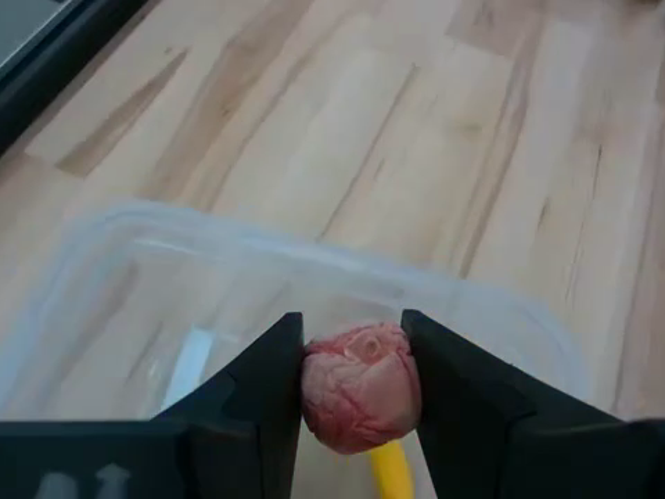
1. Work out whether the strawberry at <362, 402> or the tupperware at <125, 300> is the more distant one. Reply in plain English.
Out of the strawberry at <362, 402> and the tupperware at <125, 300>, the one further from the camera is the tupperware.
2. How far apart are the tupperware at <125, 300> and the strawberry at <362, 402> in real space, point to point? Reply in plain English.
The segment joining the tupperware at <125, 300> and the strawberry at <362, 402> has a length of 0.157 m.
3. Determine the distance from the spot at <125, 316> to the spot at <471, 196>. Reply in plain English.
distance from the spot at <125, 316> to the spot at <471, 196> is roughly 0.184 m
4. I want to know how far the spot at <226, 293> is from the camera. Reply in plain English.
Along the camera's viewing axis, the spot at <226, 293> is 0.208 m out.
